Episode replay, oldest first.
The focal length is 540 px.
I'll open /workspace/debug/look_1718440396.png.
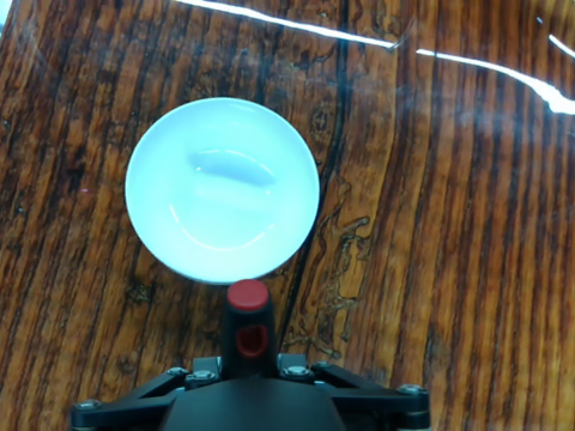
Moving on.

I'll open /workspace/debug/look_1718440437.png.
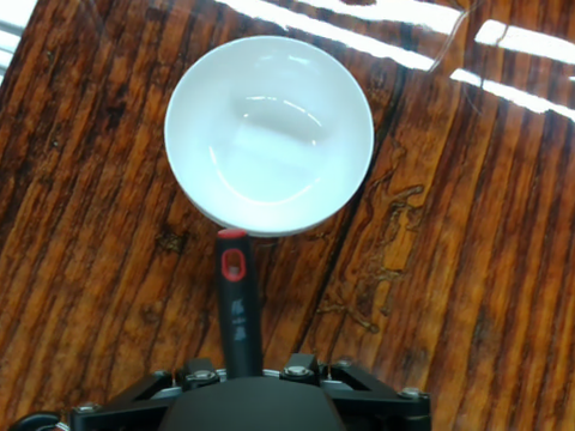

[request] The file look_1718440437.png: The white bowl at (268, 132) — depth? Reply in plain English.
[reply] Around 465mm.
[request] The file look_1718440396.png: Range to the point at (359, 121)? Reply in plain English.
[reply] 542mm, roughly.
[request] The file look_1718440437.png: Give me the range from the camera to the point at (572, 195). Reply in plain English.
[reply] The point at (572, 195) sits about 494mm away.
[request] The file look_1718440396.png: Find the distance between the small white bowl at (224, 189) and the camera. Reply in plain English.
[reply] Somewhere near 493mm.
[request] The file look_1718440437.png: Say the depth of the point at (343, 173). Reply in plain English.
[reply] Its depth is about 426mm.
